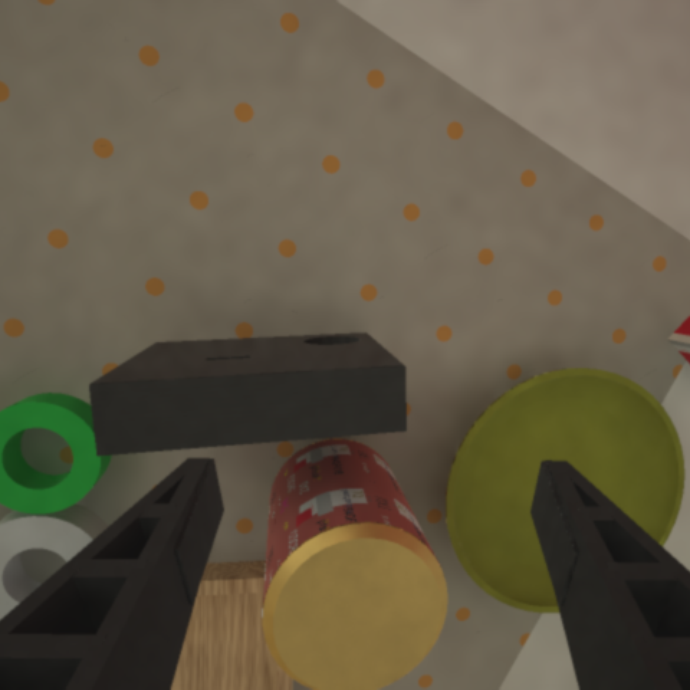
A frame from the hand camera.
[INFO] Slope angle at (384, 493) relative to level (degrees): 90
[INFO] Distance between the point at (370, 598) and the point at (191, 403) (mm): 102
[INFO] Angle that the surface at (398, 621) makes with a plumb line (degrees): 90
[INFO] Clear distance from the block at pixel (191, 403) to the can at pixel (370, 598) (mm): 33
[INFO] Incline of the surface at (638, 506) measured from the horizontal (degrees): 25
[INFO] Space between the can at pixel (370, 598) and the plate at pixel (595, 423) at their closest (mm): 25
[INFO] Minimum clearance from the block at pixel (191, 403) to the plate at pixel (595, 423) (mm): 61
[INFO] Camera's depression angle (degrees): 79
